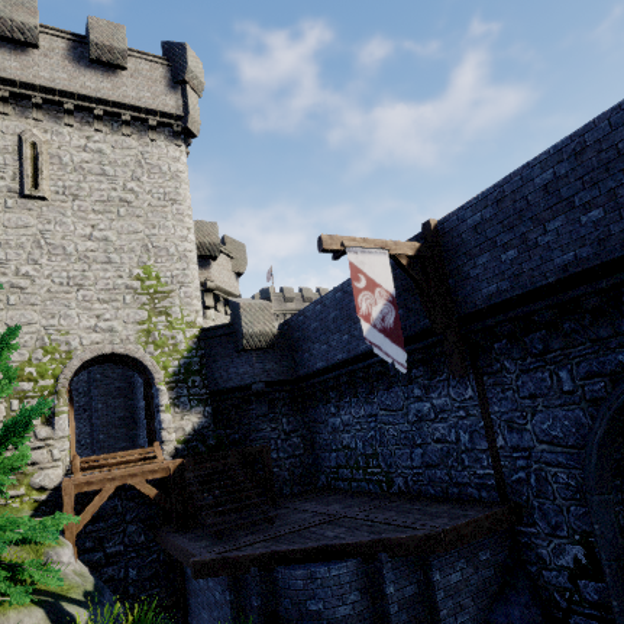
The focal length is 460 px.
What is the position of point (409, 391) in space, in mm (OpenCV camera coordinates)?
(2895, 2368, 13324)

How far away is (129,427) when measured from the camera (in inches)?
948

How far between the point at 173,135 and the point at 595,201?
17938mm

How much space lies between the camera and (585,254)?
8142 millimetres

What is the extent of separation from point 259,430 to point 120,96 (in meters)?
14.7

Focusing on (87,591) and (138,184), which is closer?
(87,591)

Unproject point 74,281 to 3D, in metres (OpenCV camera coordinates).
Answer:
(-8.43, -1.03, 17.60)

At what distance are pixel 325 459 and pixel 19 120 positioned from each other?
55.6 feet

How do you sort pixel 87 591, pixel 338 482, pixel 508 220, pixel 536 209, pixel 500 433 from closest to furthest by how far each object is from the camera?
pixel 536 209 < pixel 508 220 < pixel 500 433 < pixel 87 591 < pixel 338 482

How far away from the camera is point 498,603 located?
931 cm

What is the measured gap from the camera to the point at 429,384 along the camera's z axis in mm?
12548

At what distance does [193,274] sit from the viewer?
64.8 feet

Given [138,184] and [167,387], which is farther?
[138,184]

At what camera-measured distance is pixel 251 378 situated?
1823 cm

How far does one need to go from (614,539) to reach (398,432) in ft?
21.5

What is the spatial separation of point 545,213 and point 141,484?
1312 cm

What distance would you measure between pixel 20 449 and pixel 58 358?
706 centimetres

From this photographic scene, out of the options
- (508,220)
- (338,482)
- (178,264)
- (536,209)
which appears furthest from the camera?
(178,264)

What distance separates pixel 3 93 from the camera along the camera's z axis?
59.5ft

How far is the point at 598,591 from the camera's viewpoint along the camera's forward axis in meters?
8.30

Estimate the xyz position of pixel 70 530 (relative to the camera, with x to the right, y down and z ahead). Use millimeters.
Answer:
(-6532, 6007, 13040)

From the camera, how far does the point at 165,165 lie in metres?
20.5

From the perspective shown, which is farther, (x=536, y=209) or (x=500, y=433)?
(x=500, y=433)
